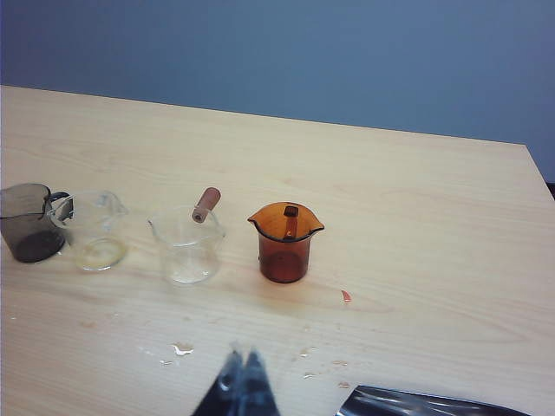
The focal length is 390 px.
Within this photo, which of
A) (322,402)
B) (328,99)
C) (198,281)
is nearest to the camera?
(322,402)

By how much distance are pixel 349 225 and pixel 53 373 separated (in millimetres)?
319

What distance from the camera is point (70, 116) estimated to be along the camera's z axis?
675 millimetres

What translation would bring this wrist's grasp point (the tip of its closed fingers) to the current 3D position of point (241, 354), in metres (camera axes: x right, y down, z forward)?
(-0.025, 0.085, 0.231)

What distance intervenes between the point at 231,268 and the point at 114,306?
11.4 cm

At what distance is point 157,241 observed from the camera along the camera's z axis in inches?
16.60

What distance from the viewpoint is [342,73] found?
24.57 inches

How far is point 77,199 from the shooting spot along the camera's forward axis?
0.41m

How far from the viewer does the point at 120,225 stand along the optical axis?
45.5cm

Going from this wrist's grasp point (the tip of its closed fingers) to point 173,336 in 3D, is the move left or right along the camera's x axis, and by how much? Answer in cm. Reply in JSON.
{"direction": "left", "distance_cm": 8.5}

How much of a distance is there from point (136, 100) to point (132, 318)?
49.9 centimetres

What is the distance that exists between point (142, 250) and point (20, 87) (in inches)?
22.58

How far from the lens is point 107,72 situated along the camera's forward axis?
0.71 metres

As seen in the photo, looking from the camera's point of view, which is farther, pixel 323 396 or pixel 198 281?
pixel 198 281

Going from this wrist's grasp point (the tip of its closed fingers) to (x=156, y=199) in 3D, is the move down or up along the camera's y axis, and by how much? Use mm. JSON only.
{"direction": "up", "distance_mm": 46}

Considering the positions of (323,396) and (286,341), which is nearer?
(323,396)

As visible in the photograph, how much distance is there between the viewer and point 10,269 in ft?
1.30

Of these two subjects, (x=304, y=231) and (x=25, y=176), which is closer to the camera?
(x=304, y=231)

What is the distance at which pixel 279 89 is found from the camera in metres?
0.66

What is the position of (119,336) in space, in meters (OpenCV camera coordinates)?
(-0.140, 0.111, 0.339)

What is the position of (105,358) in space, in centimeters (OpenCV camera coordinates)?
(-14.4, 12.3, 32.2)

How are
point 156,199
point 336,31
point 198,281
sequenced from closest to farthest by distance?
point 198,281
point 156,199
point 336,31

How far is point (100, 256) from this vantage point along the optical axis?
412 millimetres

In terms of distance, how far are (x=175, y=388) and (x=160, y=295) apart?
97 millimetres

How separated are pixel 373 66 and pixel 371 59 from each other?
0.01 metres

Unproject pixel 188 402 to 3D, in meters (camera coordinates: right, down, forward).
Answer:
(-0.070, 0.146, 0.295)

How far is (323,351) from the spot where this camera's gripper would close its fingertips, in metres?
0.26
